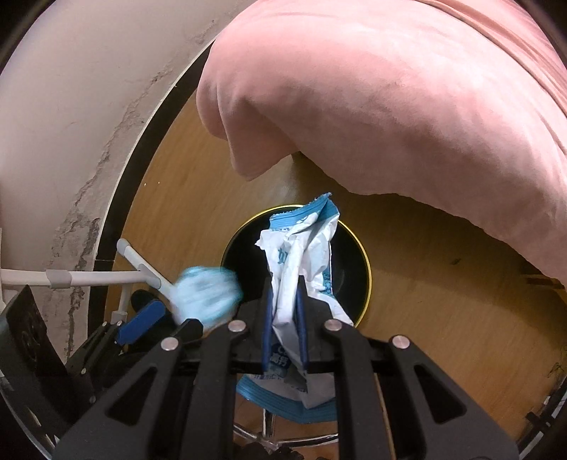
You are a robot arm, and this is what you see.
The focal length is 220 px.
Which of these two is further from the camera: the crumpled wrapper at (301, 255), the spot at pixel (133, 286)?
spot at pixel (133, 286)
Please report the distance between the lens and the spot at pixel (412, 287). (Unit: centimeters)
48.5
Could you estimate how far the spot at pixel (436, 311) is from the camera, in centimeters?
45.7
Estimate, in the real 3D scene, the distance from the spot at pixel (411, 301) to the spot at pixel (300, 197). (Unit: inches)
16.3
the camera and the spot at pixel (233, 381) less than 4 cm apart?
no
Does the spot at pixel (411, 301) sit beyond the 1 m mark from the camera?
no
